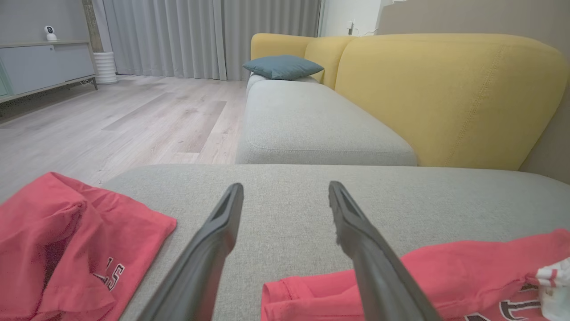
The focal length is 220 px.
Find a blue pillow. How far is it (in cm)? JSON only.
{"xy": [282, 67], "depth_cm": 158.2}
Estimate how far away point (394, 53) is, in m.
0.893
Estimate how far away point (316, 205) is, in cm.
32.9
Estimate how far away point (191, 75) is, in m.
3.423
